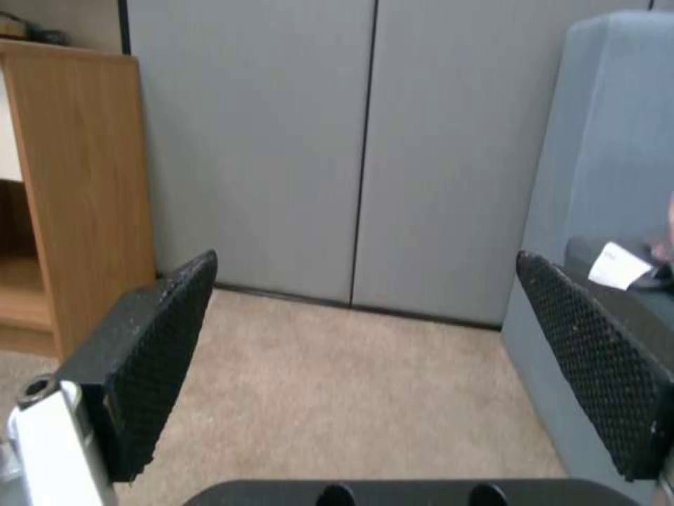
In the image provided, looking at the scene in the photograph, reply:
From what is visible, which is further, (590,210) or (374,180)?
(374,180)

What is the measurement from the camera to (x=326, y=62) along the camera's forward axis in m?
0.775

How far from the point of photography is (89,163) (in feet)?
2.233

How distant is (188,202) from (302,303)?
36.0cm

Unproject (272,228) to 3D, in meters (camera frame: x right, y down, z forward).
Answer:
(-0.167, -0.051, 0.898)

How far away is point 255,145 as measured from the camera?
839 millimetres

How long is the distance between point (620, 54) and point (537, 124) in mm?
198

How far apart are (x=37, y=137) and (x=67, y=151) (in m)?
0.061

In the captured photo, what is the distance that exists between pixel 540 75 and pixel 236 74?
69.0 centimetres

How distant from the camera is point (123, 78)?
0.753 m

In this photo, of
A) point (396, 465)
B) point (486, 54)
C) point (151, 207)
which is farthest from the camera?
point (151, 207)

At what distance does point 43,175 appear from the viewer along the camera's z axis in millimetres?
584

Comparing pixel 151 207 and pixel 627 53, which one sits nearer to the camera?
pixel 627 53

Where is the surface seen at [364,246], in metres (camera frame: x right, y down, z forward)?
(0.072, -0.015, 0.893)

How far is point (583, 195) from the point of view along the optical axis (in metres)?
0.637

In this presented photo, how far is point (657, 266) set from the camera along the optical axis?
444 millimetres

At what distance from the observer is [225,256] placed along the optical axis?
931mm

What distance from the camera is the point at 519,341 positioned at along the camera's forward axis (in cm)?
76.9

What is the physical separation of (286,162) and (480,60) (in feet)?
1.569

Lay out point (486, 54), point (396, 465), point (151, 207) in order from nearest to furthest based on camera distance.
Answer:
1. point (396, 465)
2. point (486, 54)
3. point (151, 207)

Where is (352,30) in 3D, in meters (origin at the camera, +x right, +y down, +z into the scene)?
(0.035, -0.372, 0.753)

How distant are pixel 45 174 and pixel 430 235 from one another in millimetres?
801

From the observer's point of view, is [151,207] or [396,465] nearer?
[396,465]
